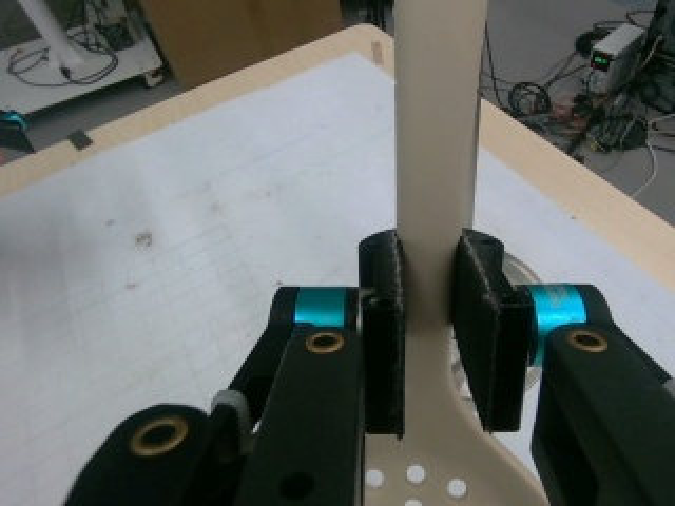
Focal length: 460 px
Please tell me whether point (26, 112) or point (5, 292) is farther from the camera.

point (26, 112)

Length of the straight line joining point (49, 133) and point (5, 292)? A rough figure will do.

1783 millimetres

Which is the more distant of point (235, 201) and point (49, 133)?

point (49, 133)

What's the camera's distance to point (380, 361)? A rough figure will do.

80 millimetres

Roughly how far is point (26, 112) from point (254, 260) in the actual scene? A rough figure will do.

1971 millimetres

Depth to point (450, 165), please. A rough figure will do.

93 millimetres

